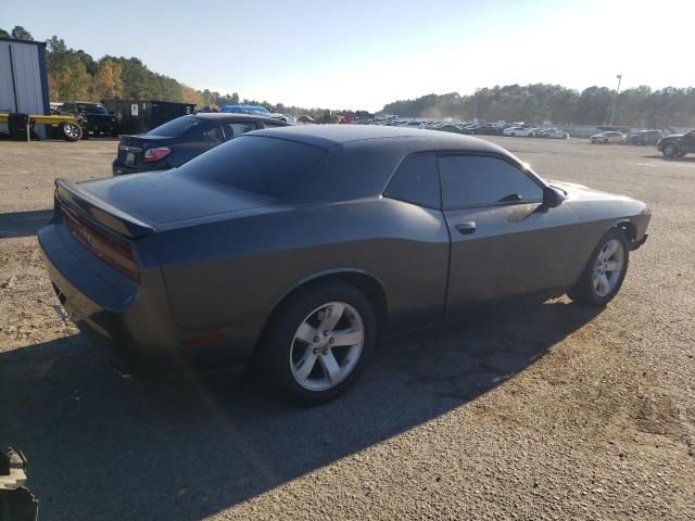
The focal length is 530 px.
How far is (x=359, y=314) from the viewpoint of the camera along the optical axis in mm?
3133

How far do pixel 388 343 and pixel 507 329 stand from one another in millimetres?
1070

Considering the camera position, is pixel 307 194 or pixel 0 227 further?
pixel 0 227

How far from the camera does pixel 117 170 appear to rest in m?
7.82

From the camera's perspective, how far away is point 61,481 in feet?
7.89

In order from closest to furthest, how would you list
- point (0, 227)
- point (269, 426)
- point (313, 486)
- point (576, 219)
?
point (313, 486), point (269, 426), point (576, 219), point (0, 227)

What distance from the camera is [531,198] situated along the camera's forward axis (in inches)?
162

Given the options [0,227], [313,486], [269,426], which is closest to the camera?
[313,486]

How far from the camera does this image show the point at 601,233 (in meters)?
4.61

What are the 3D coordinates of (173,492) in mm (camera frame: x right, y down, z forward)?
(-783, 1042, 2389)

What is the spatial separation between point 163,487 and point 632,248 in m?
4.66

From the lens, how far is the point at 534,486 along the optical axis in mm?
2559

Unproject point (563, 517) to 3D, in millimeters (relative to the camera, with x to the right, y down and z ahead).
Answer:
(961, 1145, 2369)

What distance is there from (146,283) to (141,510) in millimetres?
975

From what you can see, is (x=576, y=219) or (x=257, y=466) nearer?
(x=257, y=466)

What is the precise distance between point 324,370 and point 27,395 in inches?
66.8

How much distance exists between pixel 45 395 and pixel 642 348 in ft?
13.6

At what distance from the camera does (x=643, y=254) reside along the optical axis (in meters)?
6.95

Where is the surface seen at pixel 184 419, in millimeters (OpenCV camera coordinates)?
(-906, 881, 2945)

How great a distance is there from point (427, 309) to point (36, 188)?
882 centimetres

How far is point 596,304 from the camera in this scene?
4852mm

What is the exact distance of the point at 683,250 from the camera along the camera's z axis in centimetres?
727

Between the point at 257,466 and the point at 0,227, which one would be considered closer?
the point at 257,466
